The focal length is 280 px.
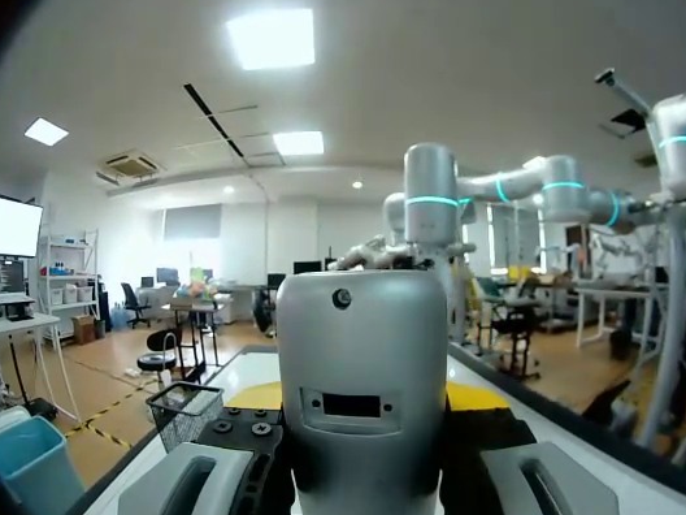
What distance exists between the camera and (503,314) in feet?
8.64

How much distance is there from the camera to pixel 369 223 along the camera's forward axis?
5.20 m

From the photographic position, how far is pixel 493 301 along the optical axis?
2147mm

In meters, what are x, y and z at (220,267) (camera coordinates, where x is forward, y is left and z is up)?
(4.985, 2.394, -0.174)

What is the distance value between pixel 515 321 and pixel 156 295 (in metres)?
5.75

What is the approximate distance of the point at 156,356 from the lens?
149.7 cm

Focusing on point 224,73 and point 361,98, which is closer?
point 224,73

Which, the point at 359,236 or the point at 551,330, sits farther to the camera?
the point at 359,236

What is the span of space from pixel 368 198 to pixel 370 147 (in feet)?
5.78

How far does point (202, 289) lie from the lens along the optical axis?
7.050 feet

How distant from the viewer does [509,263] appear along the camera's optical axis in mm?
4295

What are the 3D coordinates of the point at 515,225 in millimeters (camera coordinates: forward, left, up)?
(4268, -3093, 606)

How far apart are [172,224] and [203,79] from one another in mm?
4021

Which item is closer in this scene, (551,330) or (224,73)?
(224,73)

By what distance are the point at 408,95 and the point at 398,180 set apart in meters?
2.25

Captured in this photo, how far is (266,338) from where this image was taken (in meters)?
3.92

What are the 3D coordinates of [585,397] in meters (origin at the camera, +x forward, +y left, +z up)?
(1.241, -1.771, -1.045)

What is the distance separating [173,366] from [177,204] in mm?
4525

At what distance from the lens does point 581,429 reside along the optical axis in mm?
223

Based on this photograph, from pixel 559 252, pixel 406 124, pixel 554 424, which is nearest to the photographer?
pixel 554 424

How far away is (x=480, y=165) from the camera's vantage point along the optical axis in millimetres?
3792

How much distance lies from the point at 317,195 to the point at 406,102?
3.02 m

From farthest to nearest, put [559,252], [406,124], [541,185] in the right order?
[559,252] → [406,124] → [541,185]
